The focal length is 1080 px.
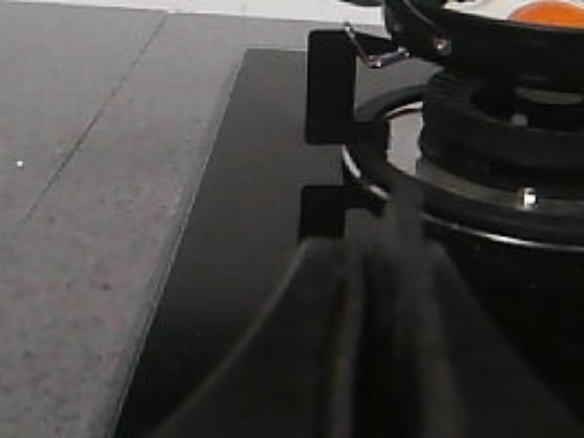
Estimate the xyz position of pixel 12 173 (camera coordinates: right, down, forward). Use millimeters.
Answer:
(-117, -20, 470)

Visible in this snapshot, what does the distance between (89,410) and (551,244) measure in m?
0.18

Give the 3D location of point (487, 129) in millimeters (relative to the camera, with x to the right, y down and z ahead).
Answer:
(79, -35, 431)

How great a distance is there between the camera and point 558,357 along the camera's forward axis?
34.2cm

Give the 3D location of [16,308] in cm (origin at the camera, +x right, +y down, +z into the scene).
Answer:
(-8.8, 2.8, 36.5)

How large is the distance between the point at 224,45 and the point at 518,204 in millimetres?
303

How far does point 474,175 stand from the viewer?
0.44m

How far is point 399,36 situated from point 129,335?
0.16 meters

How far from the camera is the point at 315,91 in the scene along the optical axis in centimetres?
44.8

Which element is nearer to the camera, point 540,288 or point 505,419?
point 505,419

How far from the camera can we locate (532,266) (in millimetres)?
394

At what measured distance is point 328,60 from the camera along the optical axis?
0.44 meters

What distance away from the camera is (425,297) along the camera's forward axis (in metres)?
0.11

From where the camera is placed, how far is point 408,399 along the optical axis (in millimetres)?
97

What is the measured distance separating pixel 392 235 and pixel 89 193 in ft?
1.11

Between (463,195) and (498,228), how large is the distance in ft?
0.10

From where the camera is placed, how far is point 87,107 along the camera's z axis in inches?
21.74

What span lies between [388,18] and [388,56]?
0.03 meters

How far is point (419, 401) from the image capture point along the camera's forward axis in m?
0.09
